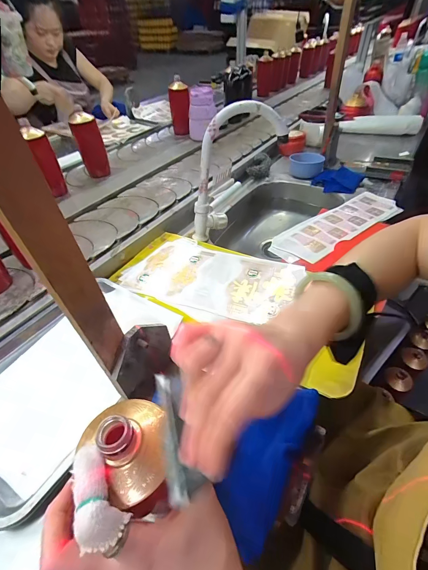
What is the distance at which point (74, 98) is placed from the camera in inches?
59.09

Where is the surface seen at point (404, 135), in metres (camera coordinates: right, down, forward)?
(0.813, -0.637, 1.205)

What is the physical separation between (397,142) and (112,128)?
126.1 cm

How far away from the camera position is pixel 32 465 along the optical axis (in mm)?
363

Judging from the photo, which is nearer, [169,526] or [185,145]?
[169,526]

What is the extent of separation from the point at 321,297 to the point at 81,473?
0.246 meters

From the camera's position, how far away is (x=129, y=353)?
0.356m

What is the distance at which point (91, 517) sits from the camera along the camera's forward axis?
17.3 cm

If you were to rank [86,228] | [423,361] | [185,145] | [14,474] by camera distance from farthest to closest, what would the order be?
[185,145]
[423,361]
[86,228]
[14,474]

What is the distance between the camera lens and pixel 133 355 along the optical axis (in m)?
0.362

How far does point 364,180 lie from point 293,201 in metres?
0.220

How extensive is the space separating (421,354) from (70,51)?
204.0 centimetres

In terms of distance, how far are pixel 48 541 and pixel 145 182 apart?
0.884 m

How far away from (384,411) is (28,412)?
0.574 m

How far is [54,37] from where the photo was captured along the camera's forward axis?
122.7 cm

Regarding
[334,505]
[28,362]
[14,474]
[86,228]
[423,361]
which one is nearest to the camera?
[14,474]

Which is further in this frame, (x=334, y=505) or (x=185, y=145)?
(x=185, y=145)

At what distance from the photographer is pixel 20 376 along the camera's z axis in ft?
1.506

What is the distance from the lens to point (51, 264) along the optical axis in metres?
0.241

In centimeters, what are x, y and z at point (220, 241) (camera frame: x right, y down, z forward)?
(2.4, -15.9, 103.2)

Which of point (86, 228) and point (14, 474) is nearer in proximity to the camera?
point (14, 474)

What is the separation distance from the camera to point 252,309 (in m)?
0.534

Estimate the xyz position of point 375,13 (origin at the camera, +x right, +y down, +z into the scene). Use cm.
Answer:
(86.3, -145.6, 151.7)
